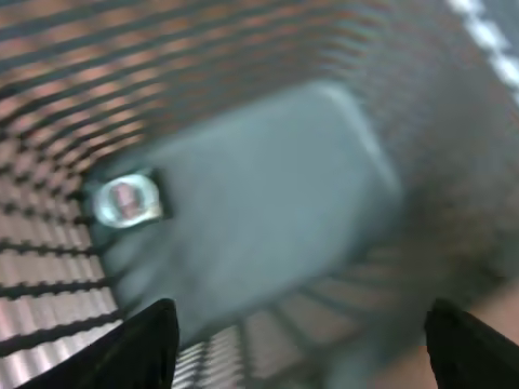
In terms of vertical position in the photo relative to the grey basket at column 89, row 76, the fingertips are further down.
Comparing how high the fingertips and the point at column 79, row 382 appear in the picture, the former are higher.
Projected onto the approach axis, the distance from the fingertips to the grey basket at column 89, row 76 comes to 22.9 centimetres.
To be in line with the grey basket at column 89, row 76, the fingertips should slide 17.4 centimetres left.
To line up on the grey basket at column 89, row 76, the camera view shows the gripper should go up.
